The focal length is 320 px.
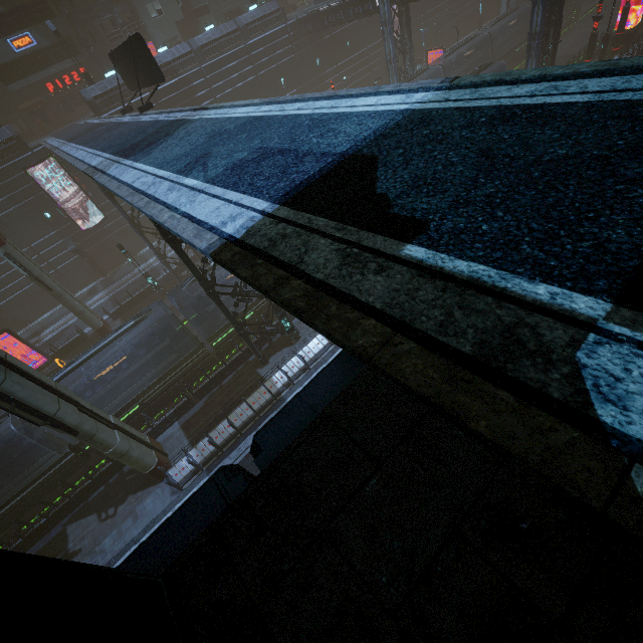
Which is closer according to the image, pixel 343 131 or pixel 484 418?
pixel 484 418

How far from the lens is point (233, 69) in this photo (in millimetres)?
35344

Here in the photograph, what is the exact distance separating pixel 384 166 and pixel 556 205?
204 cm

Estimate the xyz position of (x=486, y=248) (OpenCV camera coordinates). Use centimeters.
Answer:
(126, -56, 246)

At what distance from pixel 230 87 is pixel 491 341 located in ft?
146

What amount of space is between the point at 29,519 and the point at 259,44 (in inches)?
1834

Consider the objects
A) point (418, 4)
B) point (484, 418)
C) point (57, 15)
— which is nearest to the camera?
point (484, 418)

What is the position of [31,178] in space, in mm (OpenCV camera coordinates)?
(-25723, -12705, 28531)

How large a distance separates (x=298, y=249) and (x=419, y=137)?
2.42 meters

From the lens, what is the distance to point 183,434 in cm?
1753

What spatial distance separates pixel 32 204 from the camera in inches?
1163

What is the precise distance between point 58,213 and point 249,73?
25286 millimetres

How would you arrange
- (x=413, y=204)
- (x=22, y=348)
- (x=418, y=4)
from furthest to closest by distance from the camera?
(x=418, y=4) → (x=22, y=348) → (x=413, y=204)

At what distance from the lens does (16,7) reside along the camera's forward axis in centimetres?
3058

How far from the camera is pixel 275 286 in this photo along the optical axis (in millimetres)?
2949

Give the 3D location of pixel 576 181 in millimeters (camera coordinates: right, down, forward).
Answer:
(2098, -1155, 2648)

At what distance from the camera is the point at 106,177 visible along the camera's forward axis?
8.84 meters

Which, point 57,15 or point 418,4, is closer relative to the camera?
point 57,15

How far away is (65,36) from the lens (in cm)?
3306

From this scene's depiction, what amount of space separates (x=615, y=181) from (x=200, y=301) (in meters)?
19.8

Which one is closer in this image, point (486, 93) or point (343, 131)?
point (486, 93)

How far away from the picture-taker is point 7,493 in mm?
15367

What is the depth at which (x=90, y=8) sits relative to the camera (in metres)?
34.2
